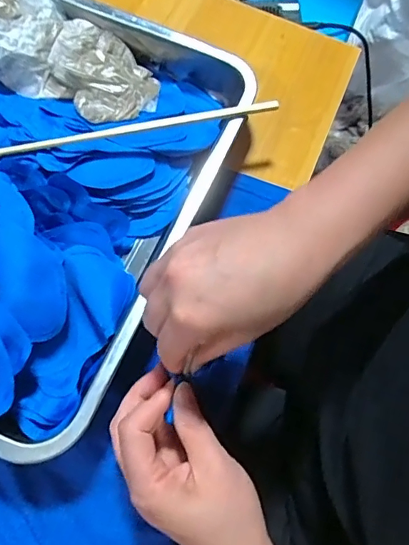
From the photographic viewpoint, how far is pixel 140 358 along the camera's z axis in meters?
0.36

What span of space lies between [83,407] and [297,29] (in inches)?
16.57

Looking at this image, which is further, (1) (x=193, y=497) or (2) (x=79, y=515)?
(2) (x=79, y=515)

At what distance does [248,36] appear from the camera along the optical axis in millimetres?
483

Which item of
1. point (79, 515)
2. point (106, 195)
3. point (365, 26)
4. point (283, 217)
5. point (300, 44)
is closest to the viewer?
point (283, 217)

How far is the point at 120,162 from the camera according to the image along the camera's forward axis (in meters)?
0.39

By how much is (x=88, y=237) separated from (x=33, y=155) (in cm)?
8.1

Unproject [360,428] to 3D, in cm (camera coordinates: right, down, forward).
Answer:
(10.0, 9.9, 30.6)

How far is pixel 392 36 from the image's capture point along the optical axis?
2.538 ft

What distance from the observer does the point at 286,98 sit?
460mm

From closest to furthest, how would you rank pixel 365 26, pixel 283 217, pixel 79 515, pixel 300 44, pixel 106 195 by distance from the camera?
pixel 283 217 < pixel 79 515 < pixel 106 195 < pixel 300 44 < pixel 365 26

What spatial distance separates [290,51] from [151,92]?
6.06 inches

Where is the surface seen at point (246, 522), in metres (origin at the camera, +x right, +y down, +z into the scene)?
(0.024, 0.142, 0.276)

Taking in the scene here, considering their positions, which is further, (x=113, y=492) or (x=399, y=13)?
(x=399, y=13)

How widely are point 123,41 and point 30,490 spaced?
0.38 metres

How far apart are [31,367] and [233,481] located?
0.494ft

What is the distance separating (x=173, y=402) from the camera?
295 millimetres

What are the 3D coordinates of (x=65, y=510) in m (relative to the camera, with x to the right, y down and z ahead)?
(-0.093, 0.159, 0.326)

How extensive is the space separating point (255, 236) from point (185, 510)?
0.519 ft

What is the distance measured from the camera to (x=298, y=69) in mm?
468

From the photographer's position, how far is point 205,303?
0.818 ft

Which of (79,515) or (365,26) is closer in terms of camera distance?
(79,515)

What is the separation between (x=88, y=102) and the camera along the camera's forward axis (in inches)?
16.11
